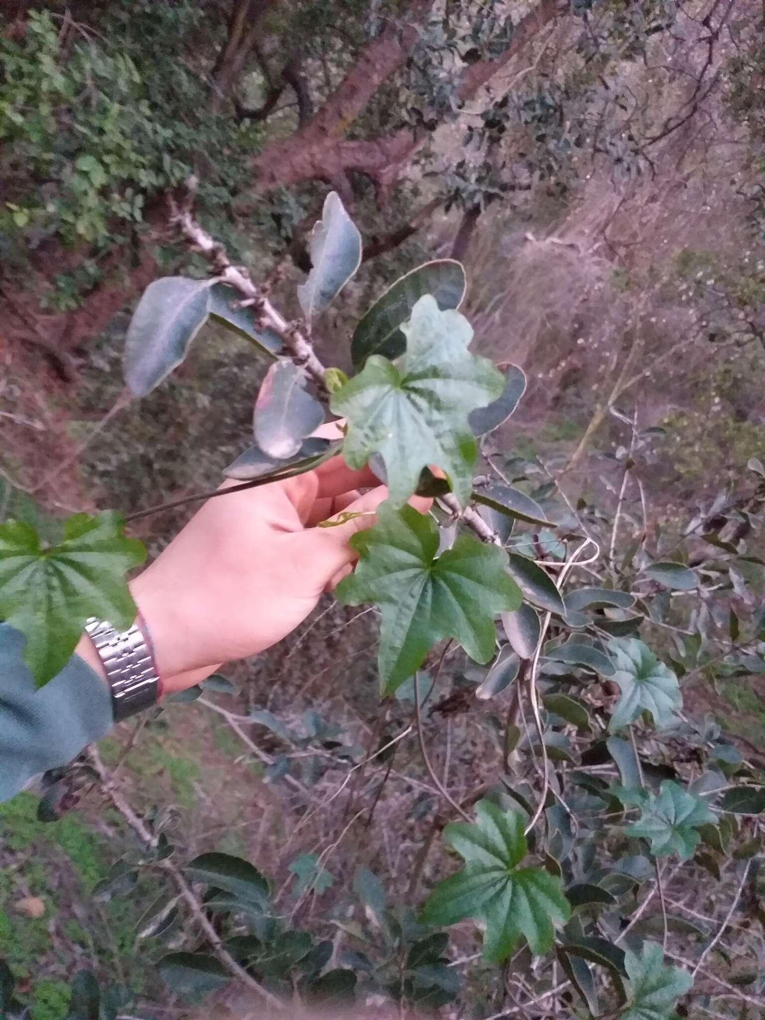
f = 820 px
1. Can you estimate how long the palmate vine leaf near (419,403) is? Give it in mm. Answer in JSON.
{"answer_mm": 77}
2. Out of the palmate vine leaf near (419,403) and the silver wristwatch near (125,667), which one is the farther away? Answer in JSON.
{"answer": "silver wristwatch"}
